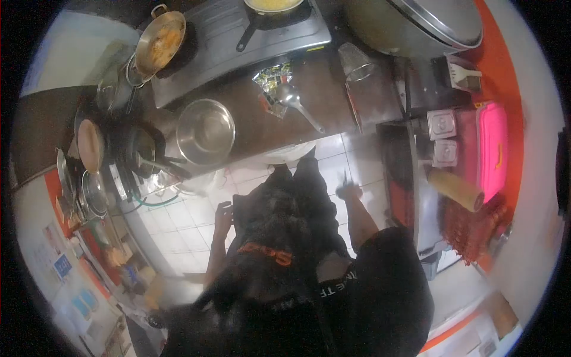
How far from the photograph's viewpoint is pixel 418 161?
675 mm

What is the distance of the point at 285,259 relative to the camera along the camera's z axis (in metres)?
0.221

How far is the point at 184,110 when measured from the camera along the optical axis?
1.900 ft

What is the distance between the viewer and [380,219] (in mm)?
1357

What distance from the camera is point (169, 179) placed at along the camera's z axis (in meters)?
0.733

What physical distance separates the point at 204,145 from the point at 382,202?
1.296 meters

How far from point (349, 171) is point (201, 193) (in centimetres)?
105.4

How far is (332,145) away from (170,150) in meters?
1.055

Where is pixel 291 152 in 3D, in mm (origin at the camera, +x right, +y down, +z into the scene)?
(7, -107, 908)

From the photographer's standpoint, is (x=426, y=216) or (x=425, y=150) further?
(x=426, y=216)

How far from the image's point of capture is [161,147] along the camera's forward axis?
0.694 meters

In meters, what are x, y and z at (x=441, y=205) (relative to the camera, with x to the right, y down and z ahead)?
(0.757, 0.157, 0.676)

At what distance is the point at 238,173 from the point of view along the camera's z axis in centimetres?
138.8

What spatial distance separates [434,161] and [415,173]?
0.146m

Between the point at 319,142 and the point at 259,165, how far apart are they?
18.97 inches

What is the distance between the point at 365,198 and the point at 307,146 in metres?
0.797

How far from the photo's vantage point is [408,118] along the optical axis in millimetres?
625

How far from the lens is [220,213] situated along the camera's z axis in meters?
0.582

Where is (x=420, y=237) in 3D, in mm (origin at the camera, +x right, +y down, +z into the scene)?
(703, 342, 764)
